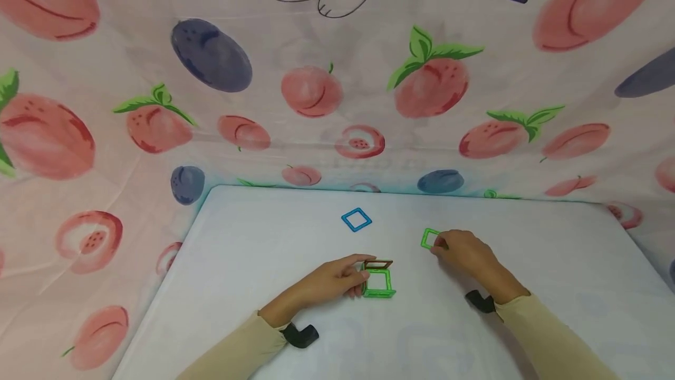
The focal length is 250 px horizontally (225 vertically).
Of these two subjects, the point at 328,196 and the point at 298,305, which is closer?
the point at 298,305

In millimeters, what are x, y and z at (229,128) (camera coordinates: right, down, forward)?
(-200, -129, 474)

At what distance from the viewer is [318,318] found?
17.96 inches

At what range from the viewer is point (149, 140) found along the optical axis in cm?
46.6

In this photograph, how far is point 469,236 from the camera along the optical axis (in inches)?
18.92

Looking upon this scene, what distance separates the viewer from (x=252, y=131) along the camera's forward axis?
47.6 cm

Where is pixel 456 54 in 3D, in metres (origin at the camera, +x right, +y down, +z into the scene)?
(0.158, -0.200, 0.333)

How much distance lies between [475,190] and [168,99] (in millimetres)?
674

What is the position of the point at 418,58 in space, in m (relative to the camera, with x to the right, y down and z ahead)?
(0.110, -0.196, 0.338)

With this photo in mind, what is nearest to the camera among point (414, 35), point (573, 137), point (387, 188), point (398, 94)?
point (414, 35)

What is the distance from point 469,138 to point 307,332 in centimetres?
46.9

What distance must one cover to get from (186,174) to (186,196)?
5.5 centimetres

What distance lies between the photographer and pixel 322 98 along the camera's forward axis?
0.400 meters

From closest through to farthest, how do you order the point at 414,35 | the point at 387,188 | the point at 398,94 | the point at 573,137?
the point at 414,35, the point at 398,94, the point at 573,137, the point at 387,188

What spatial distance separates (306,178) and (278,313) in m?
0.325

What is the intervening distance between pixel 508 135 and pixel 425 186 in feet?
0.693

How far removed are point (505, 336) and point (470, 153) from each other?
36.7cm

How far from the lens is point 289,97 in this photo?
1.322 ft

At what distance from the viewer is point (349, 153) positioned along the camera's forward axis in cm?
51.5

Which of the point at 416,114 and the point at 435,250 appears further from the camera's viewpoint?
the point at 435,250

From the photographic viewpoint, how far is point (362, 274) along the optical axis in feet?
1.476

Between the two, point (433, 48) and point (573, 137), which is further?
point (573, 137)

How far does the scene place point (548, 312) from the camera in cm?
36.1
